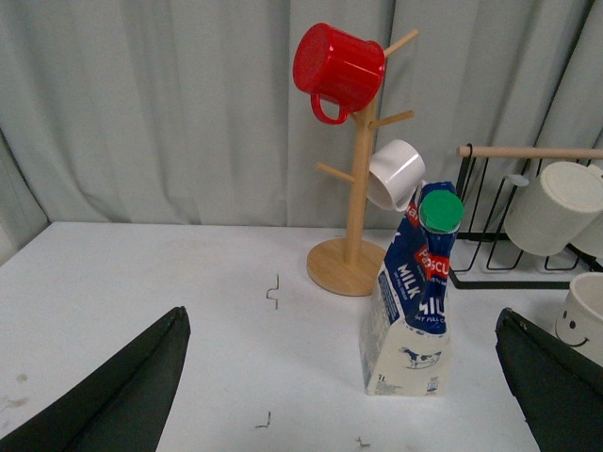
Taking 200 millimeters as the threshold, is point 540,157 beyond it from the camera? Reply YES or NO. YES
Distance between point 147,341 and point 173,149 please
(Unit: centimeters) 50.7
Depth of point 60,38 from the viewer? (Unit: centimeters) 46.0
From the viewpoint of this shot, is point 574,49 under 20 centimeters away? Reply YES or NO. NO
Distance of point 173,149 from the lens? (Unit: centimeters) 54.5
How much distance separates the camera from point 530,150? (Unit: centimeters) 47.1
